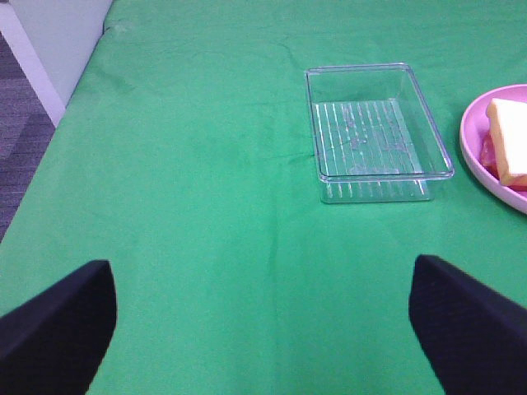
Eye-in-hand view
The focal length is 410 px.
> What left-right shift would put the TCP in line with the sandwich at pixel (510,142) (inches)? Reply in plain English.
Measured left/right from the fingertips, the sandwich at pixel (510,142) sits 10.3 in right.
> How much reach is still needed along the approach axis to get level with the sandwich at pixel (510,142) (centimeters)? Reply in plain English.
The forward offset of the sandwich at pixel (510,142) from the gripper's fingertips along the tool axis is 30.8 cm.
